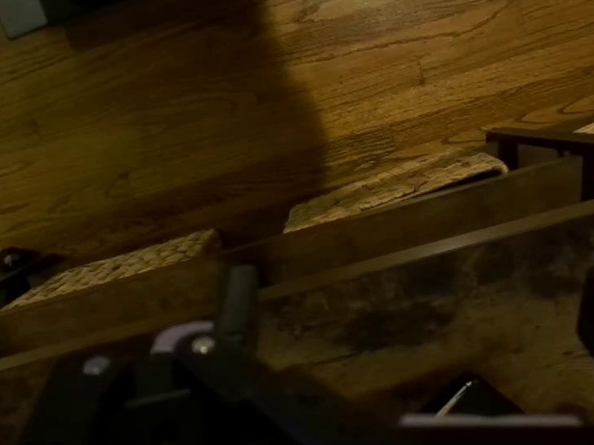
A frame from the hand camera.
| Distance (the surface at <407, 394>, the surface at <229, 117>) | 32.8 inches |
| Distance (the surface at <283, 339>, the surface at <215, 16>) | 33.6 inches |
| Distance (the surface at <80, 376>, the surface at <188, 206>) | 42.5 inches |
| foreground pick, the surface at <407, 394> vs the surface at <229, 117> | the surface at <407, 394> |
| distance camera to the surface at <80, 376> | 4.1 inches |
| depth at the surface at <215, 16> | 43.2 inches |
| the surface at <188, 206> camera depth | 46.0 inches |
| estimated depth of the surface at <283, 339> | 15.1 inches |
